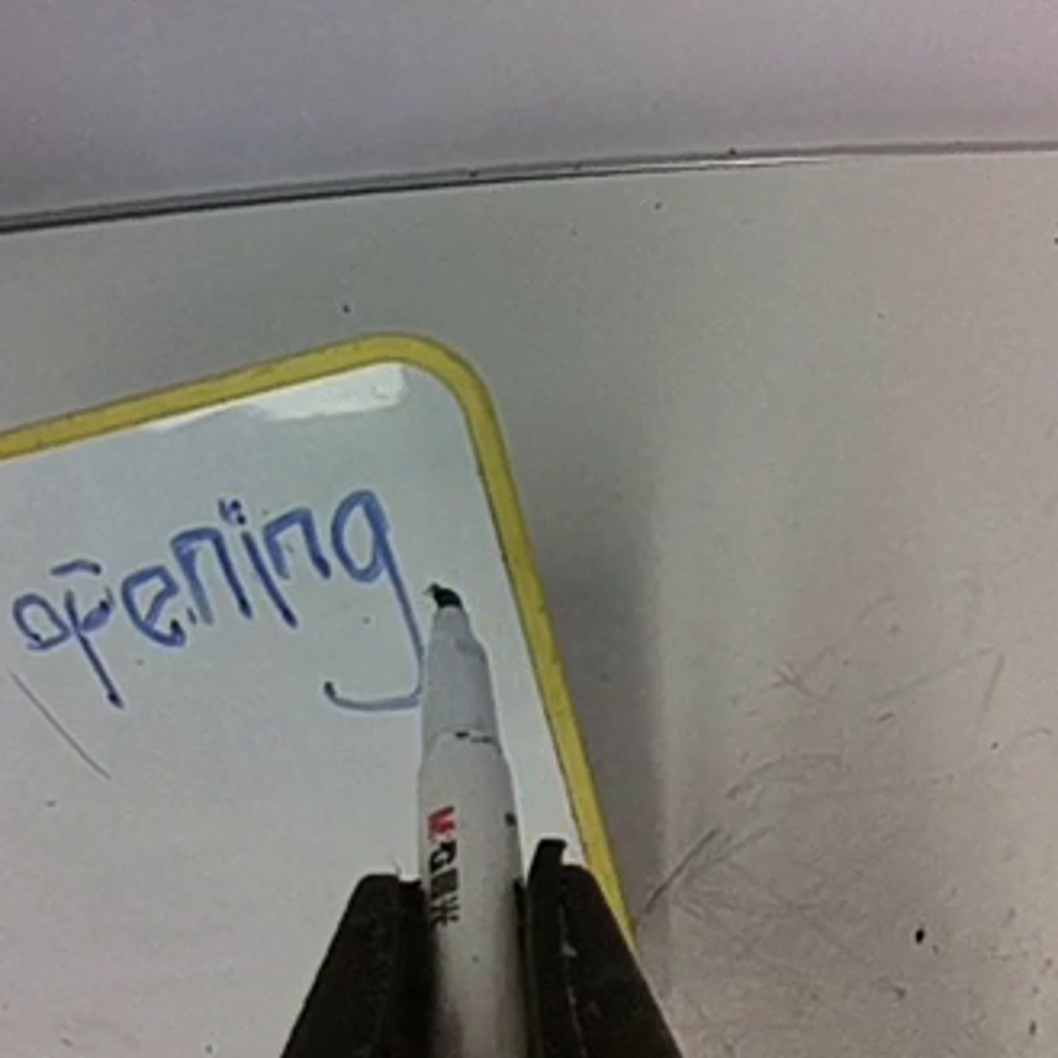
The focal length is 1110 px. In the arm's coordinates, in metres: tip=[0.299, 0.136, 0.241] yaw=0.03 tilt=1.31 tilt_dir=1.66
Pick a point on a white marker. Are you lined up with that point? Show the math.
White marker: at (464, 789)
Going straight down, the gripper lands: below the image
Offset right in the image ≈ -0.002 m
Offset up in the image ≈ 0.014 m
Image right, in the arm's axes = (cos(yaw), sin(yaw)) = (cos(0.03), sin(0.03)) = (1.000, 0.030)
Image up, in the arm's axes = (-sin(yaw), cos(yaw)) = (-0.030, 1.000)
Move = offset right · image right + offset up · image up = -0.002 · (1.000, 0.030) + 0.014 · (-0.030, 1.000) = (-0.002, 0.014) m
New position = tip + move = (0.299, 0.136) + (-0.002, 0.014) = (0.297, 0.150) m
Distance to move = √((-0.002)² + 0.014²) = 0.014 m
Lined up (within 0.02 m)? 0.014 < 0.02, so yes
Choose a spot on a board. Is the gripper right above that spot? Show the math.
Board: at (46, 879)
Going straight down, the gripper lands: below the image
Offset right in the image ≈ -0.147 m
Offset up in the image ≈ 0.066 m
Image right, in the arm's axes = (cos(yaw), sin(yaw)) = (cos(0.03), sin(0.03)) = (1.000, 0.030)
Image up, in the arm's axes = (-sin(yaw), cos(yaw)) = (-0.030, 1.000)
Move = offset right · image right + offset up · image up = -0.147 · (1.000, 0.030) + 0.066 · (-0.030, 1.000) = (-0.149, 0.062) m
New position = tip + move = (0.299, 0.136) + (-0.149, 0.062) = (0.150, 0.198) m
Distance to move = √((-0.149)² + 0.062²) = 0.161 m
Lined up (within 0.02 m)? 0.161 ≥ 0.02, so no
